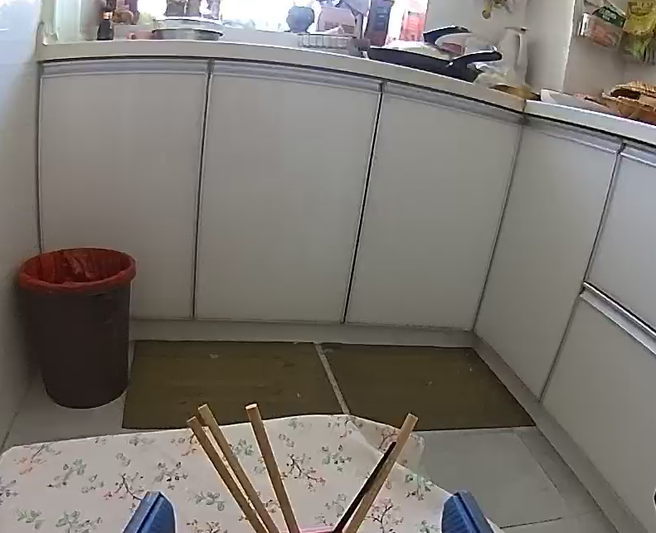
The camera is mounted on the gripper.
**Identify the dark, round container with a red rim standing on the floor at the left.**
It is a trash bin with a red bag inside.

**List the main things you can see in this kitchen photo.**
There are white cabinets, a countertop with kitchen items, a trash bin, brown floor mats, a floral cloth and some wooden sticks.

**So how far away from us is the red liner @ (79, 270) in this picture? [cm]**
109.9

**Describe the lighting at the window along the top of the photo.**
Bright and overexposed

